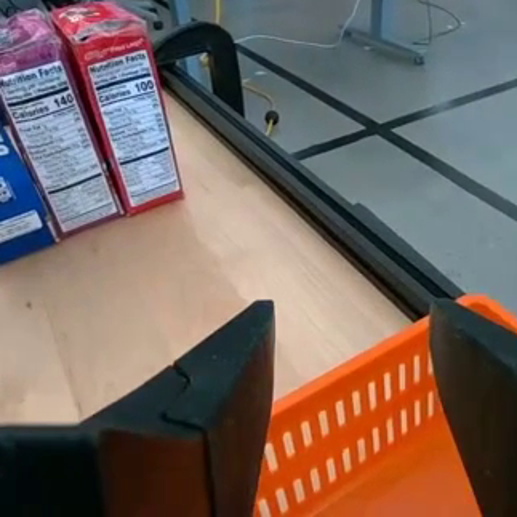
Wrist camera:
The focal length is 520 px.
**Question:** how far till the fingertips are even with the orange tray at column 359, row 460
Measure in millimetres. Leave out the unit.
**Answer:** 58

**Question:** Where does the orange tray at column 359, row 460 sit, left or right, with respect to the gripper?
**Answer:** right

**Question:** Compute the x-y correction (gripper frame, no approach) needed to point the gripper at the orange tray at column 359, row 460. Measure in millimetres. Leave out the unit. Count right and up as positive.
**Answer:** [12, -95]

